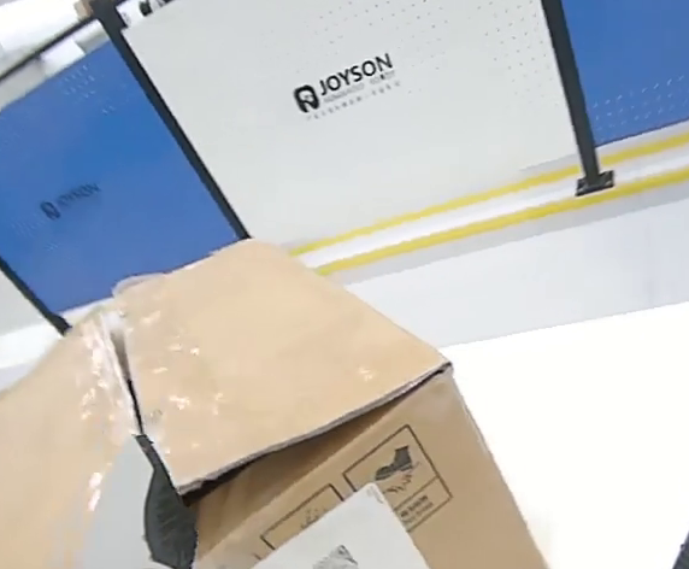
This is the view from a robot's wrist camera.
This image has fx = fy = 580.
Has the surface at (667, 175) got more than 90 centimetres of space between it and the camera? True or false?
true
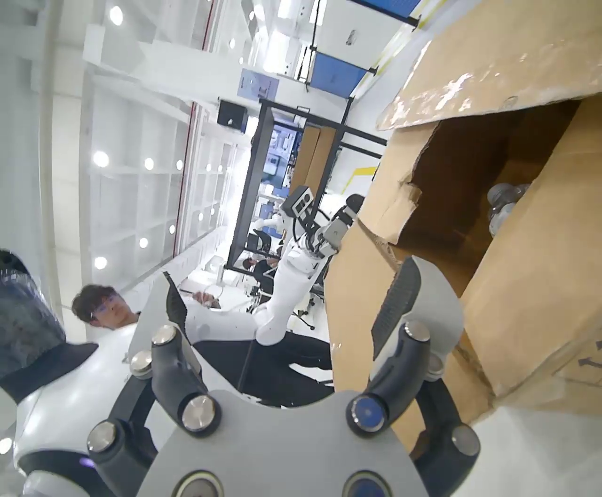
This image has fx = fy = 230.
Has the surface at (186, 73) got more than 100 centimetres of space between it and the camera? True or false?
true
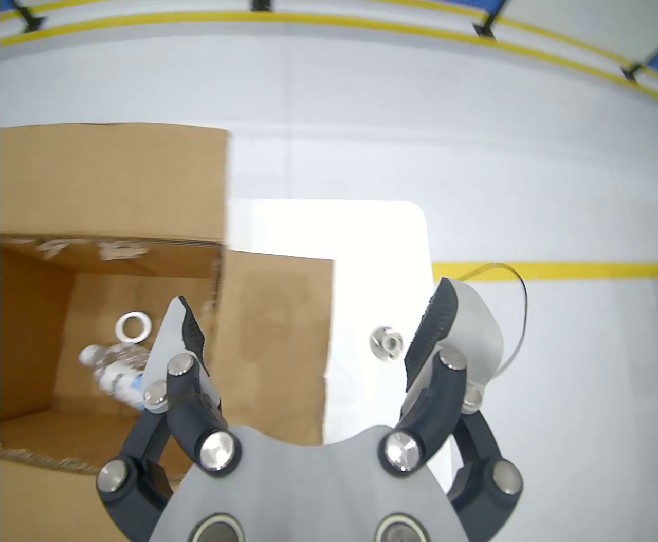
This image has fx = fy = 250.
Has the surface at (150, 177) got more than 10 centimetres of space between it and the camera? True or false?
true
